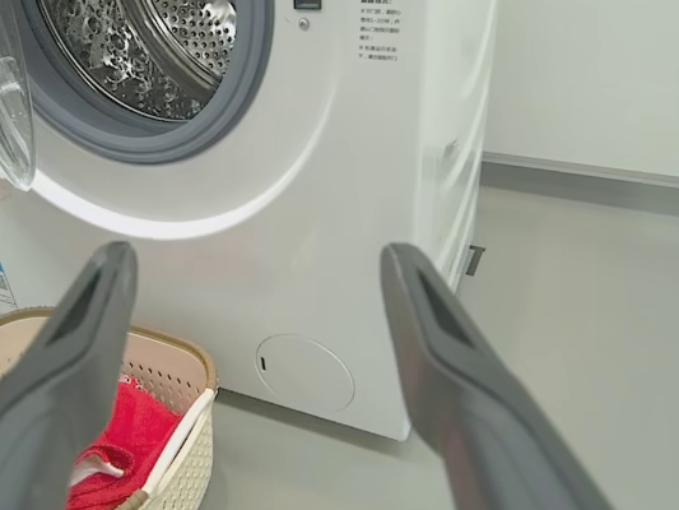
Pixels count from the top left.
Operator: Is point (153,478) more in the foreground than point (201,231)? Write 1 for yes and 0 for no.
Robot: 1
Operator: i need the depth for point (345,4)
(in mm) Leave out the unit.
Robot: 419
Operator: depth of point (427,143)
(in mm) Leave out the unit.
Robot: 476
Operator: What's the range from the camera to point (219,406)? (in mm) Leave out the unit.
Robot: 698
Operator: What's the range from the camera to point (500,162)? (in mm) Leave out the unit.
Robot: 1105
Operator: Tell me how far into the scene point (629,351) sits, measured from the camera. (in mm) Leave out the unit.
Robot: 805
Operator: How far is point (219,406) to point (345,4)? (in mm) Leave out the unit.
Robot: 459
